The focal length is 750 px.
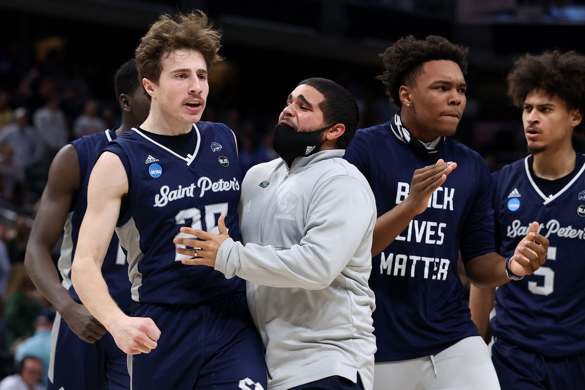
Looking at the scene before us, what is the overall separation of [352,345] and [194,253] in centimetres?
81

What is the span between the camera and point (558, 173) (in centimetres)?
460

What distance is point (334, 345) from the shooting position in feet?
10.8

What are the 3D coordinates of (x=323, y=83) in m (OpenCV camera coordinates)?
(0.15, -0.54, 3.65)

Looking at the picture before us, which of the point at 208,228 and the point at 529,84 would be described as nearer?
the point at 208,228

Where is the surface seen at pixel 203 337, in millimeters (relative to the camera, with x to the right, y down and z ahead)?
(-392, 625, 3305)

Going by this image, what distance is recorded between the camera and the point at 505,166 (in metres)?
4.82

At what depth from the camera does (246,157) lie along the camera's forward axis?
15.6m

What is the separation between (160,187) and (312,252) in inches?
29.5

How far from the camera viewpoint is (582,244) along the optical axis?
440cm

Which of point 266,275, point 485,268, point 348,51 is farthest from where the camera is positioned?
point 348,51

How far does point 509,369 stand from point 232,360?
1.95 metres

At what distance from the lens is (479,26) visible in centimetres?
1734

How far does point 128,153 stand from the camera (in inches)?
131

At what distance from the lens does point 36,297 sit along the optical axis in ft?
34.7

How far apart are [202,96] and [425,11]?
51.3 ft

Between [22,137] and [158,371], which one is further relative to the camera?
[22,137]

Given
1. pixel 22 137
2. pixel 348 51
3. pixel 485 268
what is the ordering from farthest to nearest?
pixel 348 51
pixel 22 137
pixel 485 268

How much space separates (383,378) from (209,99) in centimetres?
1485

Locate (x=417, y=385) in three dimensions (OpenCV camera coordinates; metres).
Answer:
(0.68, 1.03, 4.07)

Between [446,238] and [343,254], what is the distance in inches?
44.7

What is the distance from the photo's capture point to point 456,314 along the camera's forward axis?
417cm

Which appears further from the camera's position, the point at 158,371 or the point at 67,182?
the point at 67,182
